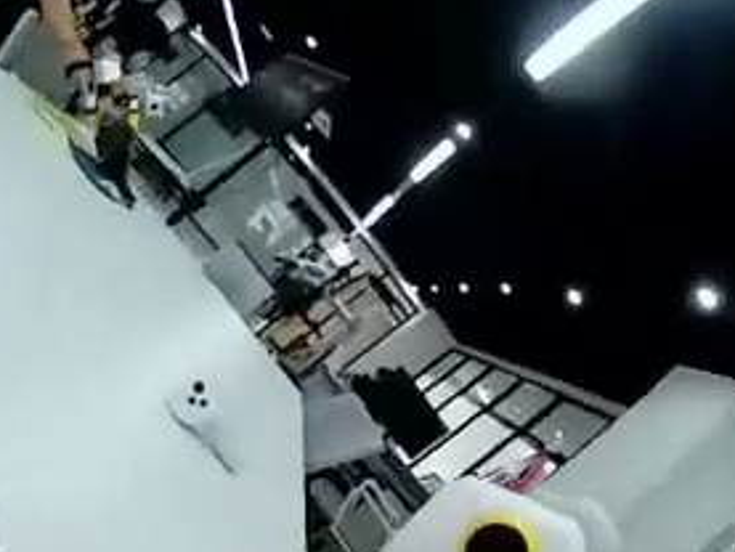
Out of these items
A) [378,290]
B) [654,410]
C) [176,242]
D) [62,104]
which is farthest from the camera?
[378,290]

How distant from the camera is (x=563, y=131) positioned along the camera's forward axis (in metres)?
3.381

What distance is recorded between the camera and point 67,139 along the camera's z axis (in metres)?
1.234

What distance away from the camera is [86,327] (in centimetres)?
56.9

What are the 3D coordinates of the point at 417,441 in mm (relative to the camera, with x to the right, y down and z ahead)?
(359, 1139, 3758)

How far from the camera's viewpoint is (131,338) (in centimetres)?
67.9

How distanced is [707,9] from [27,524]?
2.612 m

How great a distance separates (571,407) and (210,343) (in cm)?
459.6

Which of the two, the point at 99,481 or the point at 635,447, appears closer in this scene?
the point at 99,481

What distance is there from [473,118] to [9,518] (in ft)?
14.220

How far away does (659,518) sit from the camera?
6.899ft

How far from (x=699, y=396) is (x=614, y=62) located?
180.7cm

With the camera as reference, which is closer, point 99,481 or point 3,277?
point 99,481

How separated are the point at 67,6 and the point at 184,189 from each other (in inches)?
35.27

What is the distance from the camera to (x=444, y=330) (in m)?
6.622

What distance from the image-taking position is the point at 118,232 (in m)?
1.062

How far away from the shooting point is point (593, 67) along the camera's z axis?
2758mm

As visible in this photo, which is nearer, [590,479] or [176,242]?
[176,242]

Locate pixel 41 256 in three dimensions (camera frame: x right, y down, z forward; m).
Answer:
(-0.379, -0.042, 0.584)

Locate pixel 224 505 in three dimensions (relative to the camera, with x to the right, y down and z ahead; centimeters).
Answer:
(-15.5, 24.3, 55.1)

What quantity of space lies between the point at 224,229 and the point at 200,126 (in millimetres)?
1428

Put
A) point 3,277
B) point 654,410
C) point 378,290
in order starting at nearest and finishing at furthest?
point 3,277 < point 654,410 < point 378,290

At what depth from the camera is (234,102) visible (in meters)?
2.154
